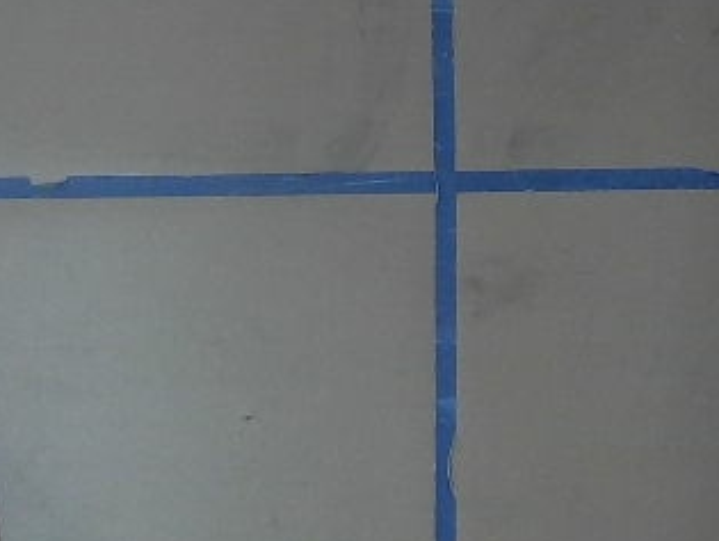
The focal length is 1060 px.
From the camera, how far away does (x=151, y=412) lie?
49.8 centimetres

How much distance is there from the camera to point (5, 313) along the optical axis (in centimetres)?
49.6

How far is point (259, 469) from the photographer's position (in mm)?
499

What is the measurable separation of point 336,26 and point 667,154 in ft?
0.528

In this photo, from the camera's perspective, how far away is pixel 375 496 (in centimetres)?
49.8

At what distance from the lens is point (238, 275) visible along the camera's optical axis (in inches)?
19.26

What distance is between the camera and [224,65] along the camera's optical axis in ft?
1.572

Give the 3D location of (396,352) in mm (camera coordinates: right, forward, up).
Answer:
(17, 490, -38)

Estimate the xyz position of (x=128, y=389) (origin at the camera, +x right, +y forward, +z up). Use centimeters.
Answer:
(-10.7, 49.7, -5.5)

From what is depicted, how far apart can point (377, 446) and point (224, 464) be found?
0.238 feet

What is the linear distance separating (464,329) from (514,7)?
0.485ft

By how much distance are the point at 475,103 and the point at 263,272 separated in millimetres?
124

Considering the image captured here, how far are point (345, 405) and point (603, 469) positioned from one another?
125 mm

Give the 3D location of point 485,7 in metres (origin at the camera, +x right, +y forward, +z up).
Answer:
(0.056, 0.472, 0.118)

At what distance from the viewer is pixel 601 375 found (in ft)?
1.599

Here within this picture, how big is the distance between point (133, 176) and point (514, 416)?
208 millimetres

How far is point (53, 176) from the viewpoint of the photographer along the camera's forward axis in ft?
1.600

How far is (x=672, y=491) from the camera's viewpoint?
0.491m
